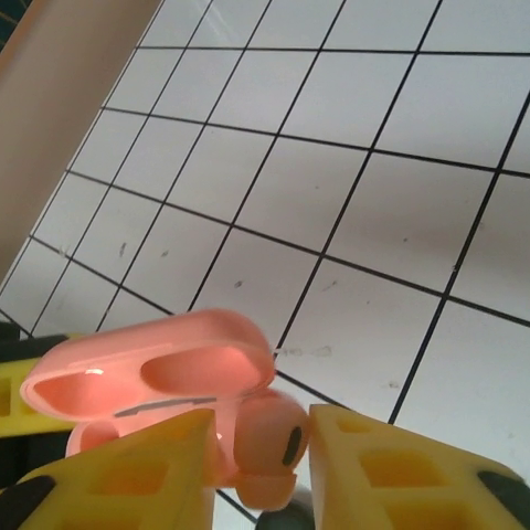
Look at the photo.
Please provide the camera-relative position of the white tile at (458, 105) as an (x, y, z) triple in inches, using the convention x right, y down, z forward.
(6.5, -5.1, 13.5)
